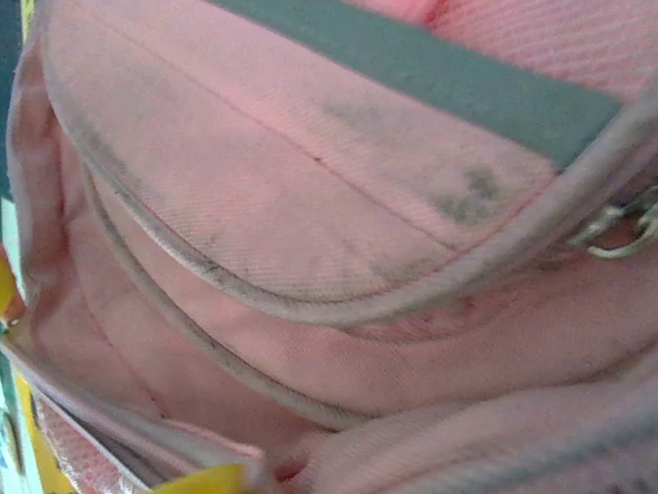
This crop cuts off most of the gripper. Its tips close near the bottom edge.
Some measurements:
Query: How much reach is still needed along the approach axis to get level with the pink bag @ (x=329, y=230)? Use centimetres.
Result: 2.5
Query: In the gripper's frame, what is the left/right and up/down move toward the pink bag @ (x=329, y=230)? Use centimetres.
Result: right: 0.7 and up: 4.1
